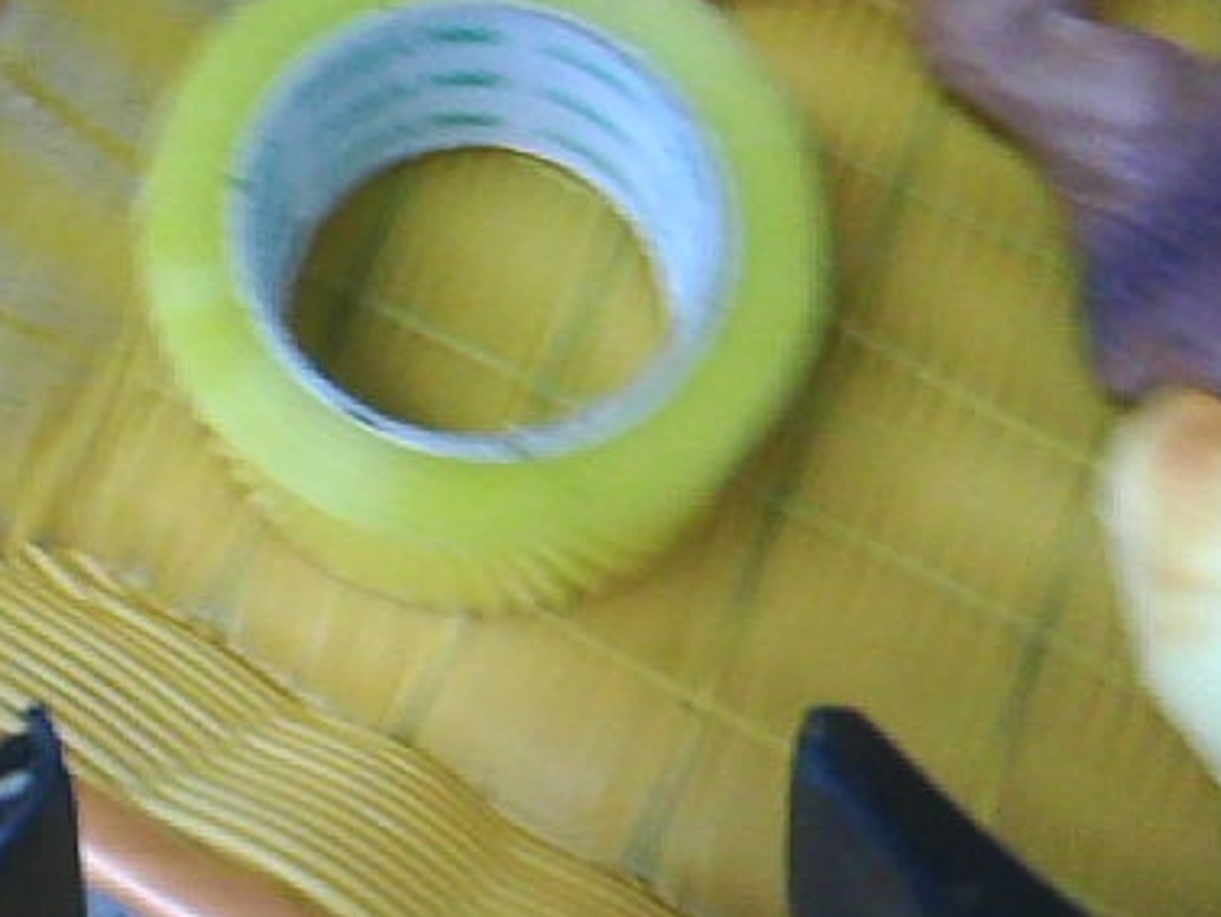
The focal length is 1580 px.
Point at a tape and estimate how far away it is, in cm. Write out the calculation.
Location: (409, 40)
Edges: (216, 434), (757, 66)
Size in the image = √((757 − 216)² + (434 − 66)²) = 654 px
Physical size ≈ 10.9 cm
Distance from the camera = focal length × physical size ÷ size in the image = 1580 × 10.9 ÷ 654 = 26.3 cm
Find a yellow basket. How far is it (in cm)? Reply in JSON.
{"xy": [480, 840], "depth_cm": 25.7}
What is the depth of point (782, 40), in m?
0.33
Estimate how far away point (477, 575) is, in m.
0.26
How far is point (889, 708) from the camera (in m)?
0.28
